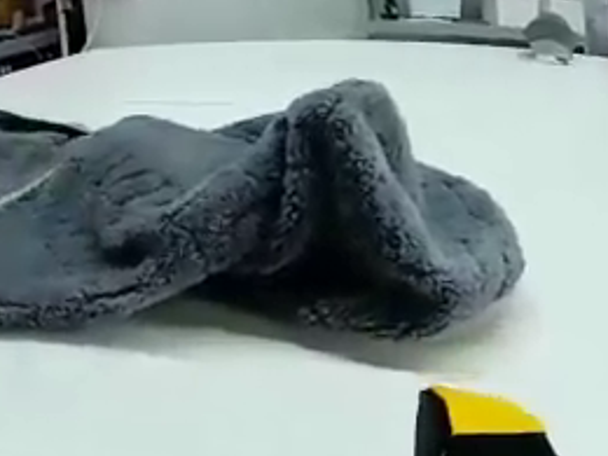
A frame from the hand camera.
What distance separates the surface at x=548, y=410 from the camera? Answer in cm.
It's 15.7 centimeters away.

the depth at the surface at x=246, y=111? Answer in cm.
That's 51.7 centimeters.

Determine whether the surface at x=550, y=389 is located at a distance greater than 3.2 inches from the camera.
Yes

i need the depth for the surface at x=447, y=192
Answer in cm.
It's about 23.9 centimeters away.

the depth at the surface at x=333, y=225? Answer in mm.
The camera is 187 millimeters from the surface at x=333, y=225.

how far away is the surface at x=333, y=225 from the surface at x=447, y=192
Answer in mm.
About 81 millimeters.

